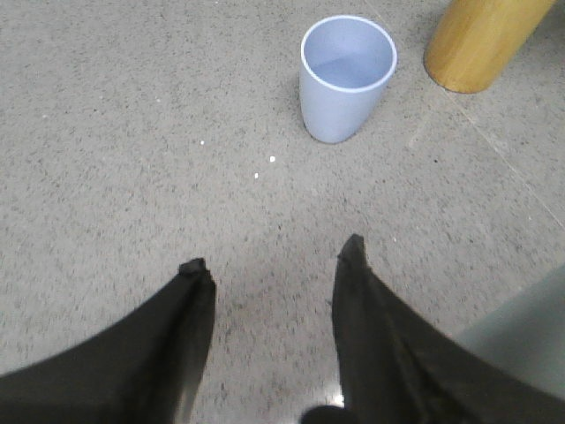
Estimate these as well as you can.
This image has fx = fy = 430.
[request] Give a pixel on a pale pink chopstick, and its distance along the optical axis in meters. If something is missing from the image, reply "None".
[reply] None
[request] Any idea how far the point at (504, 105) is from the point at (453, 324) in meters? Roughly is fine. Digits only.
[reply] 0.24
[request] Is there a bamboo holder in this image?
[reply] yes
